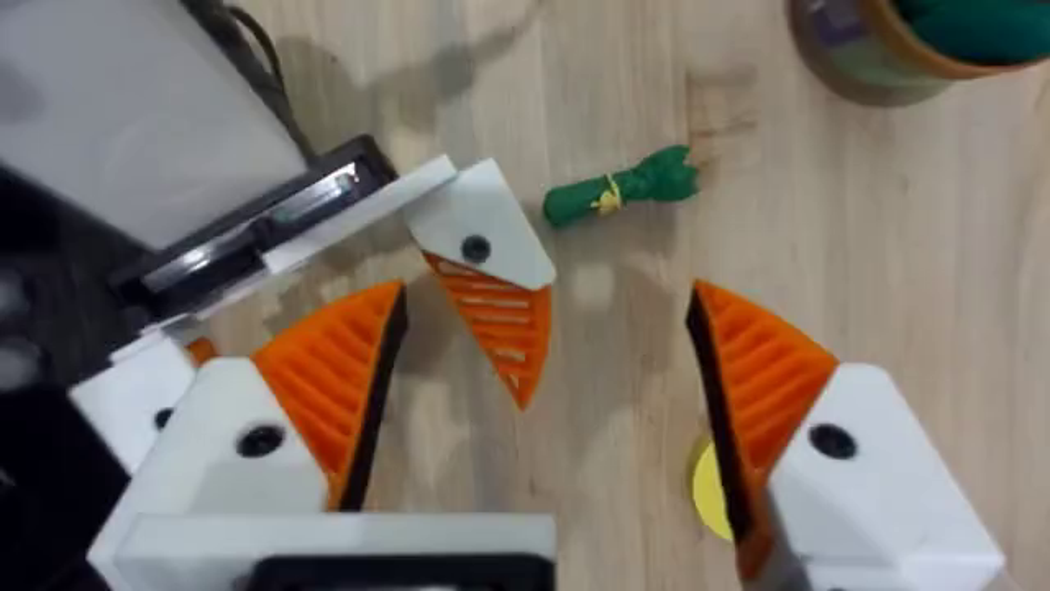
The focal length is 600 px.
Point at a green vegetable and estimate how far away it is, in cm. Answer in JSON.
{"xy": [624, 187], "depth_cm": 37.8}
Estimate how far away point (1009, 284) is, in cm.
42.0
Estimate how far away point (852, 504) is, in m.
0.102
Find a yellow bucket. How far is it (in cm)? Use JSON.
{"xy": [853, 48], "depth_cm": 33.6}
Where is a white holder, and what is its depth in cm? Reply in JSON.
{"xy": [476, 230], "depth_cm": 22.3}
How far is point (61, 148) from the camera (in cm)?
14.7
